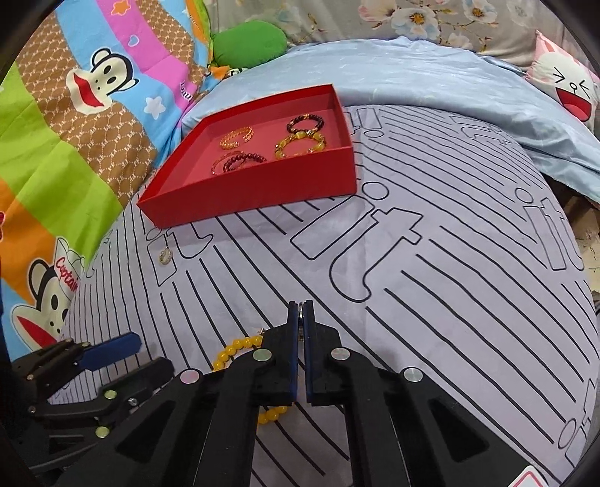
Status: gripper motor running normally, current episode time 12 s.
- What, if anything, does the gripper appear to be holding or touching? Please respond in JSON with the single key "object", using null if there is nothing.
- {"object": "yellow beaded bracelet"}
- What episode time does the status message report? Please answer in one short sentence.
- The reported episode time is 12 s.
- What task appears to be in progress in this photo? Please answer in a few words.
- Sorting bracelets into a red box
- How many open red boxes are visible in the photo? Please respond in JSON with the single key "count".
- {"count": 1}
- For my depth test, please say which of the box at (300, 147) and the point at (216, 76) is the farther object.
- The point at (216, 76).
